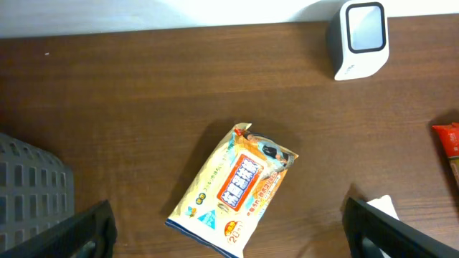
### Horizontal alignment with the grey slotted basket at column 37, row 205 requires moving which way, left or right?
left

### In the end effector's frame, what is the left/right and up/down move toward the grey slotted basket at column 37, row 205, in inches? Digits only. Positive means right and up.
[-9.9, -5.8]

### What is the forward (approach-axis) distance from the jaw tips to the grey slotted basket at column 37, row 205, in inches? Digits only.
6.0

